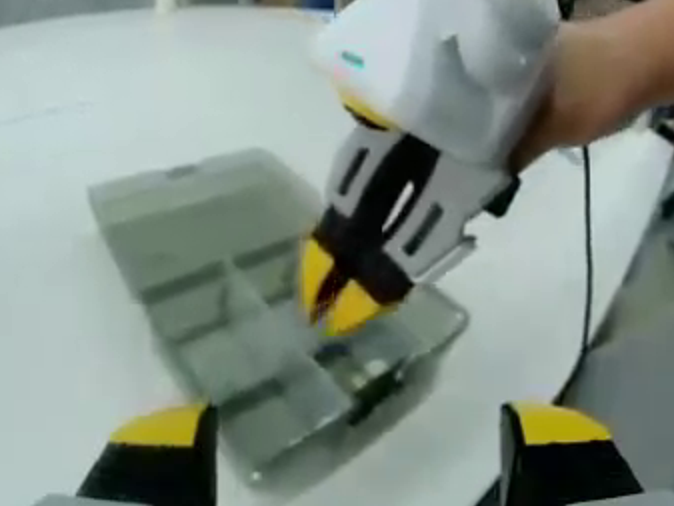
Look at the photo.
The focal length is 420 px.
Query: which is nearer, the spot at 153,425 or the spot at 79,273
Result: Comparing how far the spot at 153,425 and the spot at 79,273 are from the camera, the nearer is the spot at 153,425.
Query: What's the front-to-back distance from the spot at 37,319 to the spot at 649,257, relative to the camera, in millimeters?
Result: Depth-wise, the spot at 649,257 exceeds the spot at 37,319 by 1925mm.
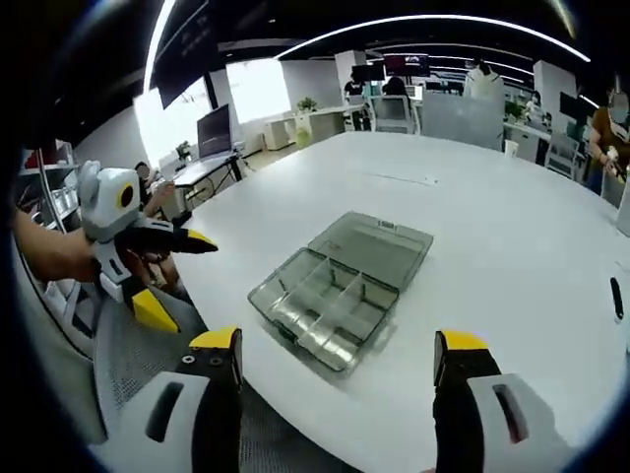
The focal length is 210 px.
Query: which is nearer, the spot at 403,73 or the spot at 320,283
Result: Comparing how far the spot at 403,73 and the spot at 320,283 are from the camera, the nearer is the spot at 320,283.
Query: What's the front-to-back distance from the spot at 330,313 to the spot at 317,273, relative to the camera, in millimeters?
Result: Depth-wise, the spot at 317,273 exceeds the spot at 330,313 by 51mm.
